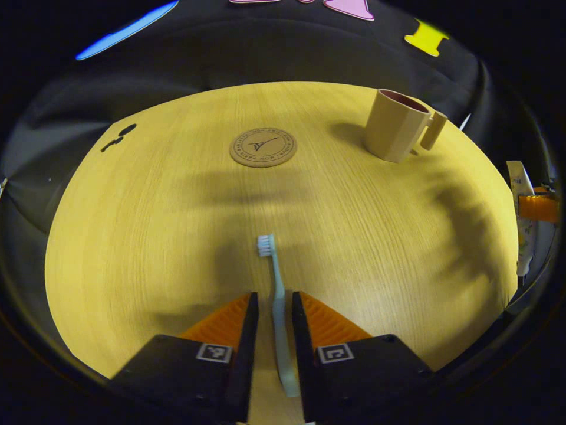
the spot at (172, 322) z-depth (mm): 133
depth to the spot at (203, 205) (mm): 209
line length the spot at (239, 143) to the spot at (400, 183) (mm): 237
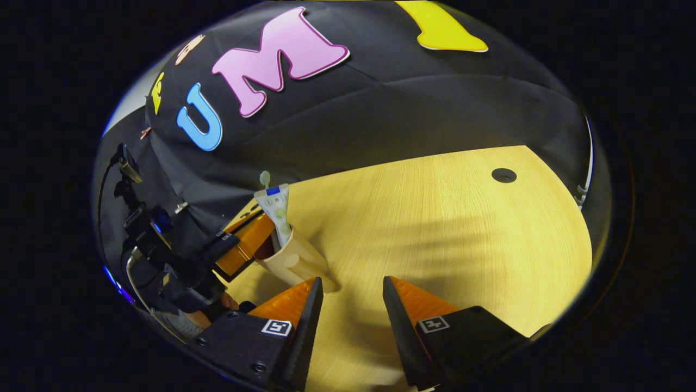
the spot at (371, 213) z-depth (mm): 328
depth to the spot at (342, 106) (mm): 349
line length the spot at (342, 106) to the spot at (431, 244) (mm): 364
